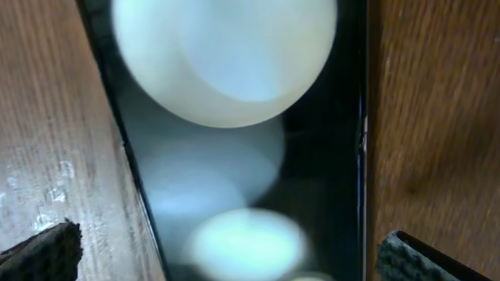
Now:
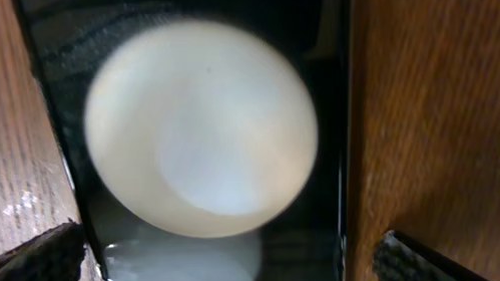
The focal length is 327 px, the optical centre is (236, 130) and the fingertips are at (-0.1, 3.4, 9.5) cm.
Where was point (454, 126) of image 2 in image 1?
[472, 1]
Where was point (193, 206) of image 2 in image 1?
[217, 93]
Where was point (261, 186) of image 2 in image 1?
[283, 67]
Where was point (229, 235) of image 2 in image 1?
[254, 124]
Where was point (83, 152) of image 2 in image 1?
[111, 43]
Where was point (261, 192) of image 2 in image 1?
[283, 74]
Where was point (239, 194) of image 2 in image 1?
[262, 78]
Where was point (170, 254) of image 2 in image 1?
[198, 149]
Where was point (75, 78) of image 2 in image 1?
out of view
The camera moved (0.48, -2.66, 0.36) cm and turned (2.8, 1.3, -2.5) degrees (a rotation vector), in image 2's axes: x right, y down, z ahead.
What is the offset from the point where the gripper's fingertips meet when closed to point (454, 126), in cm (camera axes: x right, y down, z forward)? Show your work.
Same point in image 1: (472, 1)
Lens distortion: small
Without the rotation = (472, 1) rotated by (-2.8, -1.3, 2.5) degrees = (462, 31)
Parallax in y = 31 - 126 = -95 px
Pixels from centre = 31 - 130 = -99 px
Depth = (focal length × move down - pixels from centre × move ahead) / parallax = (327 × (-2.66) - (-99) × 0.36) / (-95) = (-869.82 - (-35.64)) / (-95) = -834.18 / (-95) = 8.8 cm
Right of the camera = (x - centre x) × depth / focal length = (454 - 236) × 8.8 / 327 = 5.9 cm
Down from the camera = (y - centre y) × depth / focal length = (126 - 130) × 8.8 / 327 = -0.1 cm
Offset = (right, down, depth) - fingertips = (5.9, -0.1, 8.8) - (-0.1, 3.4, 9.5) = (6.0, -3.5, -0.7) cm
Between the fingers? no
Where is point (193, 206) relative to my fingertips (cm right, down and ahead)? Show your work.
Same point in image 1: (217, 93)
Lens distortion: small
Without the rotation = (217, 93) rotated by (-2.8, -1.3, 2.5) degrees = (211, 108)
Parallax in y = 108 - 206 = -98 px
Pixels from centre = 108 - 130 = -22 px
Depth = (focal length × move down - pixels from centre × move ahead) / parallax = (327 × (-2.66) - (-22) × 0.36) / (-98) = (-869.82 - (-7.92)) / (-98) = -861.9 / (-98) = 8.8 cm
Right of the camera = (x - centre x) × depth / focal length = (193 - 236) × 8.8 / 327 = -1.2 cm
Down from the camera = (y - centre y) × depth / focal length = (206 - 130) × 8.8 / 327 = 2.0 cm
Offset = (right, down, depth) - fingertips = (-1.2, 2.0, 8.8) - (-0.1, 3.4, 9.5) = (-1.1, -1.4, -0.7) cm
Between the fingers? maybe
